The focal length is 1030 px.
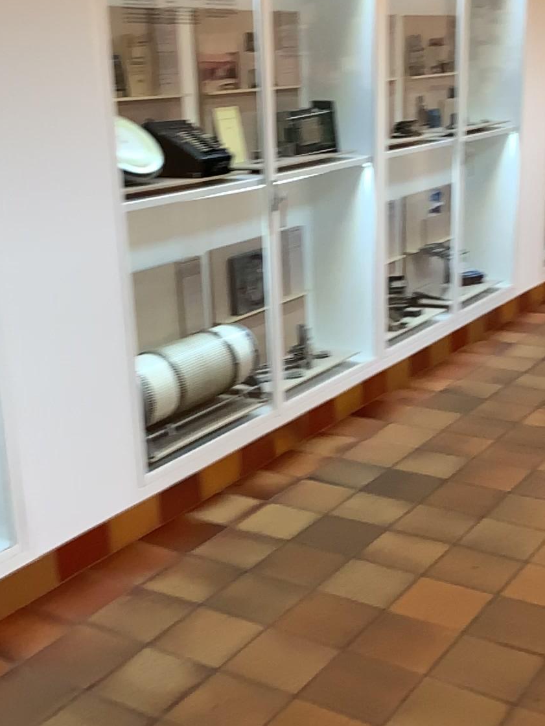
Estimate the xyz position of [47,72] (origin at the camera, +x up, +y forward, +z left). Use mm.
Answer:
(845, 3049, 651)

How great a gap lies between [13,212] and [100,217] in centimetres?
38

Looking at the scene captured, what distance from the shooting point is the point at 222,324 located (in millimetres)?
4409

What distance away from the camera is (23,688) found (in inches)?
109

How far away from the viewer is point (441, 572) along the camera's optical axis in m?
3.27

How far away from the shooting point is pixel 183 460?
3869 mm

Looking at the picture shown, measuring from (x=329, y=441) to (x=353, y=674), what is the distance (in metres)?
1.74

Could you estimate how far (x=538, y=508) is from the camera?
368cm

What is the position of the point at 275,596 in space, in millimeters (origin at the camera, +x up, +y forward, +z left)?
(-724, 3192, -11)

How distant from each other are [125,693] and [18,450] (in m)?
0.83

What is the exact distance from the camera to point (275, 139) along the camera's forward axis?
4508 millimetres

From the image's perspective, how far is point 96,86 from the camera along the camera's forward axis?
3208 millimetres

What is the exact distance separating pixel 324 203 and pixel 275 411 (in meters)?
1.12

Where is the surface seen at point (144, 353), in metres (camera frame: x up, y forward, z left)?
(0.03, 3.87, 0.47)

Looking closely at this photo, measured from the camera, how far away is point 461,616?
300 cm

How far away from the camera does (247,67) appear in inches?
173
